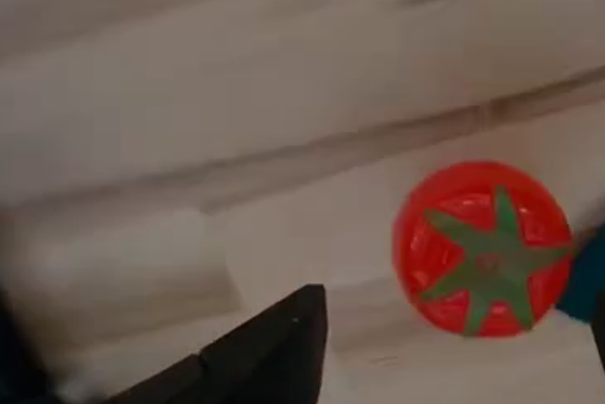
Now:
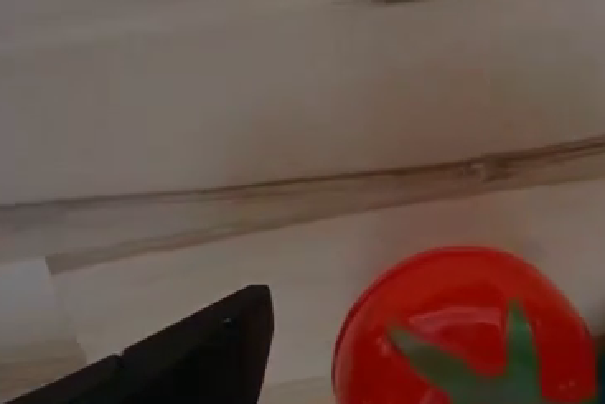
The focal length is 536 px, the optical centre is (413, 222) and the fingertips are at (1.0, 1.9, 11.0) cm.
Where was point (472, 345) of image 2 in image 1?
[475, 216]
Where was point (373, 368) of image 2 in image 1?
[413, 238]
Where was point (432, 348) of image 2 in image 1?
[450, 221]
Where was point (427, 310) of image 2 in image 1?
[446, 199]
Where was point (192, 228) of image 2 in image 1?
[298, 173]
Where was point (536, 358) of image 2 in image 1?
[516, 219]
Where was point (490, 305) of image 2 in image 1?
[485, 191]
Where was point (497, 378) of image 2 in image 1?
[492, 235]
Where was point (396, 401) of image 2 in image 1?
[428, 257]
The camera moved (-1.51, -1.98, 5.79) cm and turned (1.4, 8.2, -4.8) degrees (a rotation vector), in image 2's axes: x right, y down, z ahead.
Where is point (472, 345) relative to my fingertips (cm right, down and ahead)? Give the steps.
Same point in image 1: (475, 216)
Lens distortion: small
With the camera's turn undone = (475, 216) rotated by (-1.4, -8.2, 4.8) degrees = (398, 231)
Shift in y = 231 - 345 = -114 px
Pixels from centre = 231 - 222 = 9 px
Depth = (focal length * move down - pixels from centre * move ahead) / shift = (536 * (-1.98) - 9 * 5.79) / (-114) = (-1061.28 - 52.11) / (-114) = -1113.39 / (-114) = 9.8 cm
Right of the camera = (x - centre x) * depth / focal length = (472 - 413) * 9.8 / 536 = 1.1 cm
Down from the camera = (y - centre y) * depth / focal length = (345 - 222) * 9.8 / 536 = 2.2 cm
From the fingertips = (right, down, depth) - fingertips = (1.1, 2.2, 9.8) - (1.0, 1.9, 11.0) = (0.1, 0.3, -1.2) cm
Is that point where the fingertips would close? yes
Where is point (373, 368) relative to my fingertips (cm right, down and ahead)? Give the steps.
Same point in image 1: (413, 238)
Lens distortion: small
With the camera's turn undone = (413, 238) rotated by (-1.4, -8.2, 4.8) degrees = (334, 248)
Shift in y = 248 - 368 = -120 px
Pixels from centre = 248 - 222 = 26 px
Depth = (focal length * move down - pixels from centre * move ahead) / shift = (536 * (-1.98) - 26 * 5.79) / (-120) = (-1061.28 - 150.54) / (-120) = -1211.82 / (-120) = 10.1 cm
Right of the camera = (x - centre x) * depth / focal length = (373 - 413) * 10.1 / 536 = -0.8 cm
Down from the camera = (y - centre y) * depth / focal length = (368 - 222) * 10.1 / 536 = 2.8 cm
From the fingertips = (right, down, depth) - fingertips = (-0.8, 2.8, 10.1) - (1.0, 1.9, 11.0) = (-1.8, 0.9, -0.9) cm
Is that point where the fingertips would close? yes
